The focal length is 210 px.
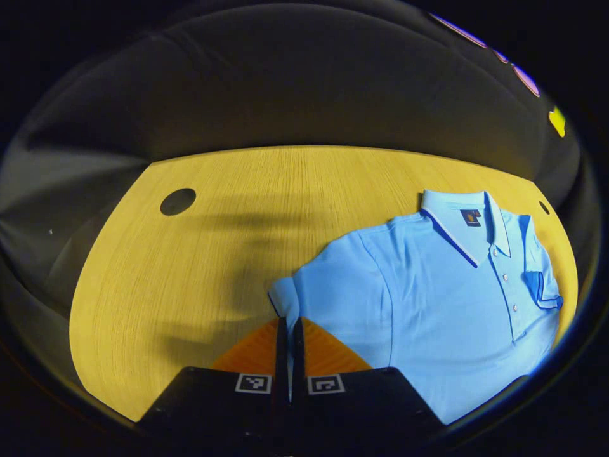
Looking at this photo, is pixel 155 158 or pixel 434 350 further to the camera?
pixel 155 158

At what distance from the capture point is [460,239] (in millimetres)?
188

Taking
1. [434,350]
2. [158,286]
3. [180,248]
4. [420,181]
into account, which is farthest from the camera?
[420,181]

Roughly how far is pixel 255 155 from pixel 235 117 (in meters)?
0.085

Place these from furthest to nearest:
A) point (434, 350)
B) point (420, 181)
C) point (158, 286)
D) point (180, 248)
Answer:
point (420, 181), point (180, 248), point (158, 286), point (434, 350)

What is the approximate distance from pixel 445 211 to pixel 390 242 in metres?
0.104

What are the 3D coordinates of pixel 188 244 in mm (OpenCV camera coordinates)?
(-122, 19, 191)

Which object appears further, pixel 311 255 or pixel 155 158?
pixel 155 158

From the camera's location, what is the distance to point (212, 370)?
0.062 metres

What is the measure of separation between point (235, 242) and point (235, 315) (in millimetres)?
82

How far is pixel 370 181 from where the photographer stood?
261 mm

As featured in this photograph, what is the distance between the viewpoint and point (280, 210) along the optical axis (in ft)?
0.738

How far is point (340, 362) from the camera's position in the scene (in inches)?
3.22

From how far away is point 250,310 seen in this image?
0.153 m

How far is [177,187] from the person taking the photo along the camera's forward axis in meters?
0.255

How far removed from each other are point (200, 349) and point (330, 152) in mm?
335

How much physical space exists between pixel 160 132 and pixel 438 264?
40.9 cm

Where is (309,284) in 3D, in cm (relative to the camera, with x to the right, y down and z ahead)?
(0.4, 5.2, 16.3)

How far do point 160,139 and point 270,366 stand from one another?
357mm

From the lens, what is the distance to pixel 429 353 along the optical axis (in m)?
0.114

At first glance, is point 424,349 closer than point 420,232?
Yes

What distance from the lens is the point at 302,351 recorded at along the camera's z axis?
3.67 inches

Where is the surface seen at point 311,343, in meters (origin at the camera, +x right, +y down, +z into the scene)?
(0.005, 0.076, 0.103)
